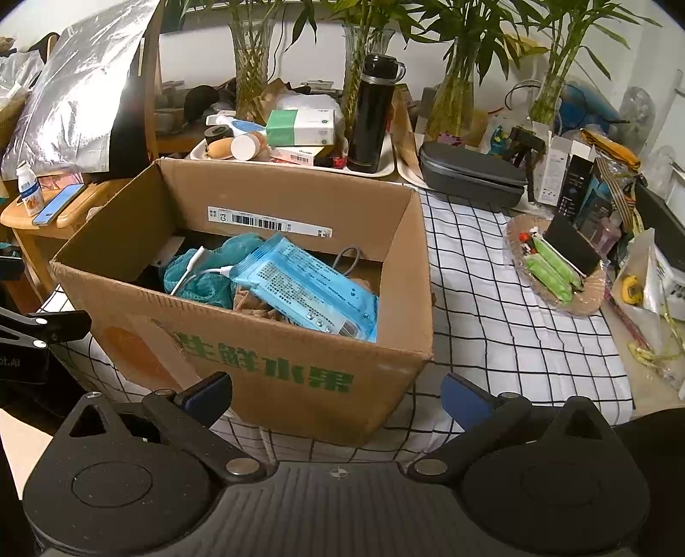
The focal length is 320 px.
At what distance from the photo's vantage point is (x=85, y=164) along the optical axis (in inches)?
20.92

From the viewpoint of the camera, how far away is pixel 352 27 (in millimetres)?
483

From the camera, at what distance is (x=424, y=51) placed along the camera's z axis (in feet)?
2.89

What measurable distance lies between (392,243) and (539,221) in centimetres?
45.2

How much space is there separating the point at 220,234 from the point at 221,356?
17.6 centimetres

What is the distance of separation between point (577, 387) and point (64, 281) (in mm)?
556

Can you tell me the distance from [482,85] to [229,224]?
113.6 centimetres

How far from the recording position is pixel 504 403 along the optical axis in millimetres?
86

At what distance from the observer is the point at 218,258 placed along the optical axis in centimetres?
26.0

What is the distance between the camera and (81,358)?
0.29m

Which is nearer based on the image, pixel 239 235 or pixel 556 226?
pixel 239 235

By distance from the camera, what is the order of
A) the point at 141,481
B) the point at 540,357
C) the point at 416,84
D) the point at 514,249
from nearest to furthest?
1. the point at 141,481
2. the point at 540,357
3. the point at 514,249
4. the point at 416,84

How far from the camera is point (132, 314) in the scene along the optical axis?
173mm

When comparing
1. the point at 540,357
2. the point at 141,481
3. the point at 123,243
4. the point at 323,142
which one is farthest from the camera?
the point at 323,142

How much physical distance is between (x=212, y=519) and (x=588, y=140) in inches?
38.01

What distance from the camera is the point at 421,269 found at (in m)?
0.19

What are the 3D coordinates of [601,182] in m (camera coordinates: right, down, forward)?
(0.526, -0.231, 0.449)

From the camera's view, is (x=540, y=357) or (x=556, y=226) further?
(x=556, y=226)

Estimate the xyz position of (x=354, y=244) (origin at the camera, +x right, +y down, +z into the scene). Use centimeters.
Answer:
(1.5, -5.0, 29.9)

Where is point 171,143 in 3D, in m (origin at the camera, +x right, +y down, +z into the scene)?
(-0.548, -0.505, 0.861)

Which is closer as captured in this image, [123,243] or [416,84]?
[123,243]

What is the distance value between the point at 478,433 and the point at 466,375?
0.952 feet

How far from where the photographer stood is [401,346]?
0.19 meters
